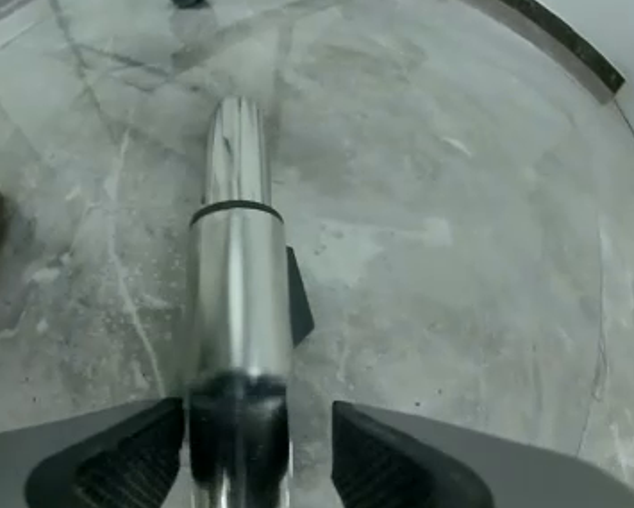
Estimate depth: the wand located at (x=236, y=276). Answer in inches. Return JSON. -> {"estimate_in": 3.4}
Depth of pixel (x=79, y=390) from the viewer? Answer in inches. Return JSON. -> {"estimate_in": 3.3}
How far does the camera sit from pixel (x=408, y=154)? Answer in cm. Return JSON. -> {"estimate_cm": 18.8}
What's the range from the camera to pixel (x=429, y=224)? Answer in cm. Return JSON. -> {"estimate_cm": 16.7}
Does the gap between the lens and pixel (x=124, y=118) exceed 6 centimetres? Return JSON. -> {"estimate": true}
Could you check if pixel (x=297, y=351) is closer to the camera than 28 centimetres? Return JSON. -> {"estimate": true}
